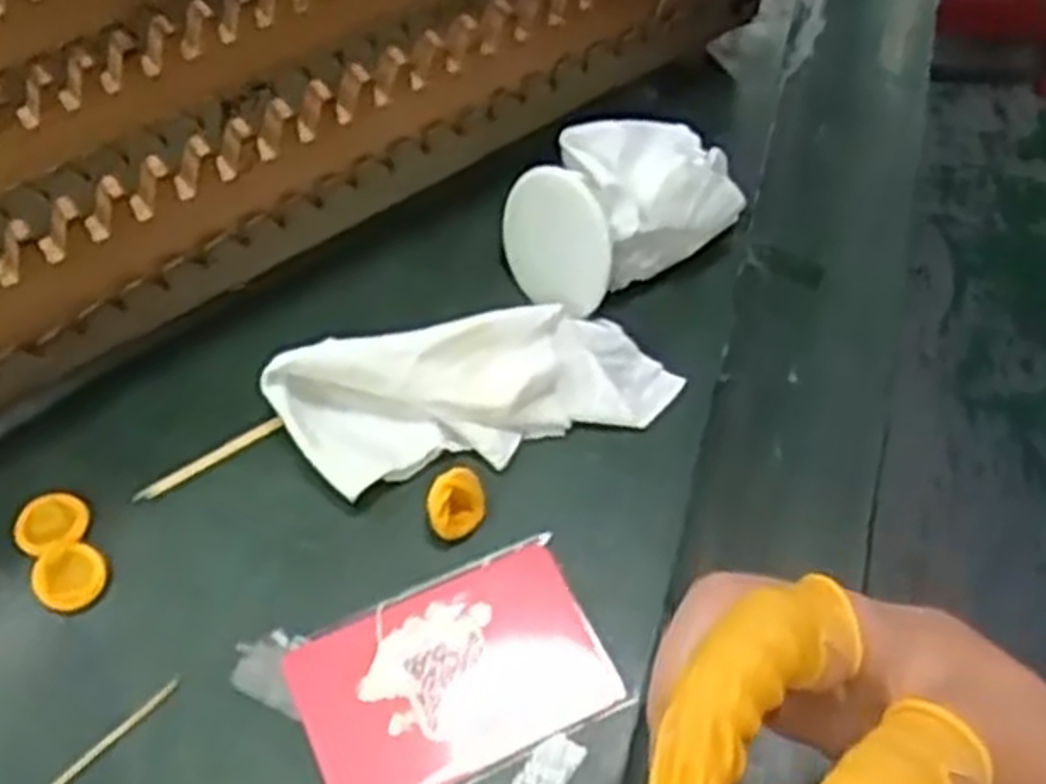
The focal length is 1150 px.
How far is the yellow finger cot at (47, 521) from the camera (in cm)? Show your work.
Edge pixels: (12, 537), (90, 508)
Actual size ≈ 2.5 cm
Size in the image = √((90 − 12)² + (537 − 508)²) = 83 px
Distance from the camera = focal length × actual size ÷ size in the image = 1150 × 2.5 ÷ 83 = 34.6 cm
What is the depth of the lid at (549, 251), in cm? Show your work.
Edge pixels: (567, 168), (568, 314)
Actual size ≈ 5.0 cm
Size in the image = √((568 − 567)² + (314 − 168)²) = 146 px
Distance from the camera = focal length × actual size ÷ size in the image = 1150 × 5.0 ÷ 146 = 39.4 cm
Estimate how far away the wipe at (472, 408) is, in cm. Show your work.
Edge pixels: (305, 459), (682, 376)
Actual size ≈ 12.6 cm
Size in the image = √((682 − 305)² + (459 − 376)²) = 386 px
Distance from the camera = focal length × actual size ÷ size in the image = 1150 × 12.6 ÷ 386 = 37.5 cm
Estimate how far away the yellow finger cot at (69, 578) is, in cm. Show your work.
Edge pixels: (29, 578), (109, 578)
Actual size ≈ 2.4 cm
Size in the image = 109 − 29 = 80 px
Distance from the camera = focal length × actual size ÷ size in the image = 1150 × 2.4 ÷ 80 = 34.5 cm
